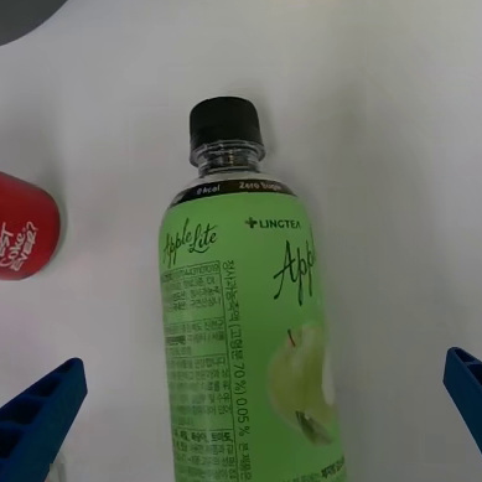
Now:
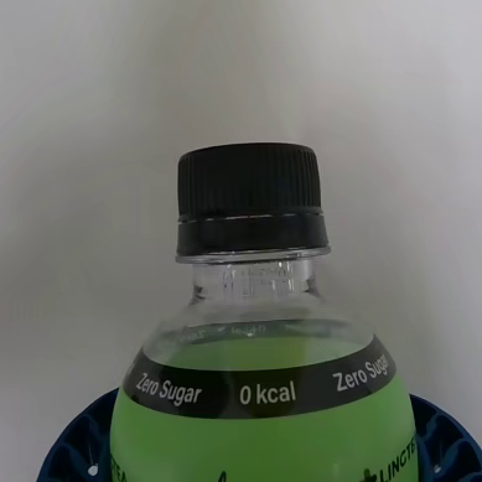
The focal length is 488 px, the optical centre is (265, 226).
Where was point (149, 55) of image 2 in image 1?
[230, 73]
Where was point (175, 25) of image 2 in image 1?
[247, 57]
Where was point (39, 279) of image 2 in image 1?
[151, 190]
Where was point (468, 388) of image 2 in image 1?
[396, 286]
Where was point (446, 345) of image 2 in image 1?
[384, 256]
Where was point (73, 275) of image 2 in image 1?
[170, 190]
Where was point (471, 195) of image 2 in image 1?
[411, 164]
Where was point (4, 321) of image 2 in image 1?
[129, 212]
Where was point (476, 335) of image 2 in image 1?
[405, 252]
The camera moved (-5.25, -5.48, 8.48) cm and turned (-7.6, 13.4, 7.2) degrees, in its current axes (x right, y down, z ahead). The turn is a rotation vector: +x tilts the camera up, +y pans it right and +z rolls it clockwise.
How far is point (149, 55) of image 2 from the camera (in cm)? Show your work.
Match in image 1: (230, 73)
Lens distortion: small
With the camera's turn undone = (230, 73) rotated by (7.6, -13.4, -7.2) degrees = (80, 2)
Parallax in x = 80 - 149 = -69 px
Pixels from centre = 80 - 265 = -185 px
Depth = (focal length * move right - pixels from centre * move ahead) / parallax = (488 * (-5.25) - (-185) * 8.48) / (-69) = (-2562 - (-1568.8)) / (-69) = -993.2 / (-69) = 14.4 cm
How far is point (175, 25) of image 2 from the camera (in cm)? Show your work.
Match in image 1: (247, 57)
Lens distortion: small
With the camera's turn undone = (247, 57) rotated by (7.6, -13.4, -7.2) degrees = (97, -17)
Parallax in x = 97 - 175 = -78 px
Pixels from centre = 97 - 265 = -168 px
Depth = (focal length * move right - pixels from centre * move ahead) / parallax = (488 * (-5.25) - (-168) * 8.48) / (-78) = (-2562 - (-1424.64)) / (-78) = -1137.36 / (-78) = 14.6 cm
